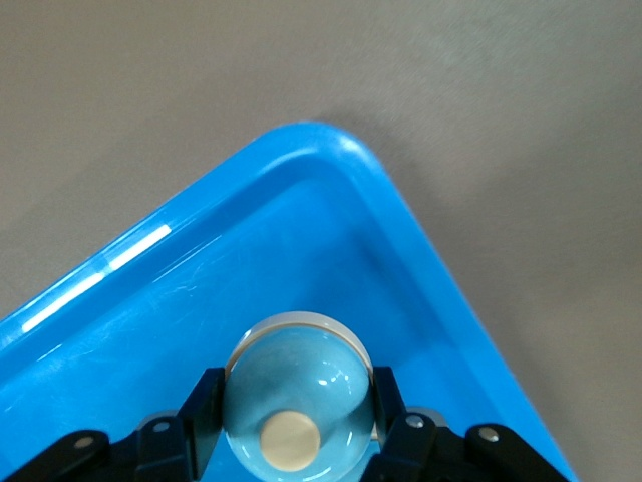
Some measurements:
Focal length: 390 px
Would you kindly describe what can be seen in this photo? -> A glossy, rounded light-blue object with a cream circle and a cream rim sits between two black gripper fingers. Beneath it is the corner of a bright-blue tray, which rests on a plain greyish-beige surface.
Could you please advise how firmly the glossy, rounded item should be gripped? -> Gently, without squeezing hard.
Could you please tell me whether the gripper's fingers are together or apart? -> Apart.
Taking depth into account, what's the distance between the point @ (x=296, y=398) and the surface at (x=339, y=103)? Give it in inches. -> 5.4
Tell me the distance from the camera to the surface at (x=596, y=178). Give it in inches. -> 7.6
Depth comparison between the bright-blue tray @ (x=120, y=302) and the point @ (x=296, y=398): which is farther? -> bright-blue tray
